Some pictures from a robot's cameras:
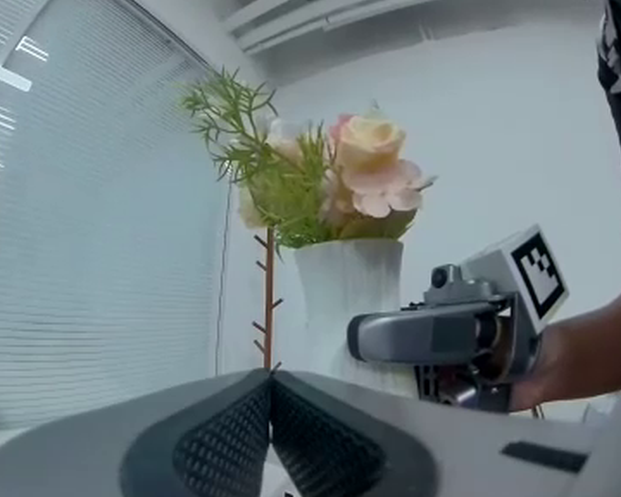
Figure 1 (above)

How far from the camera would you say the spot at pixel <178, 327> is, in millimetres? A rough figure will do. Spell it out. Nine hundred eighty-five millimetres
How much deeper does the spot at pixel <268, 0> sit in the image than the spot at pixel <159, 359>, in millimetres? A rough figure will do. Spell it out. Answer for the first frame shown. Two hundred seventy-one millimetres
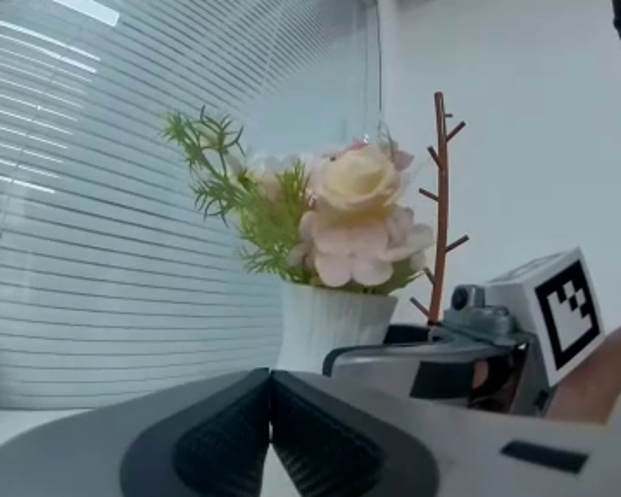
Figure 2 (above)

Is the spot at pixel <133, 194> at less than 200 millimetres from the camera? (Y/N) N
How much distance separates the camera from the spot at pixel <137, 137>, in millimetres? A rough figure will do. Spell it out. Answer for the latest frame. Three hundred fifty millimetres
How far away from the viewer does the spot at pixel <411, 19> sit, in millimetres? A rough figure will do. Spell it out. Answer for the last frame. One thousand one hundred ninety-one millimetres
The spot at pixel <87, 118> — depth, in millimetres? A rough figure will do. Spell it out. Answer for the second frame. Two hundred seventy-nine millimetres
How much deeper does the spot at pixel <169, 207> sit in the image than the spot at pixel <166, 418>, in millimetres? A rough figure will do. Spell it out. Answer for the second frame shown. Three hundred fifty-two millimetres
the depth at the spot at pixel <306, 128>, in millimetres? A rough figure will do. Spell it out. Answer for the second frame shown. Six hundred seventy-eight millimetres
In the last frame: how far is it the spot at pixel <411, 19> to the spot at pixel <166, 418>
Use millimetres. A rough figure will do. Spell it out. One thousand eight hundred eighty-four millimetres
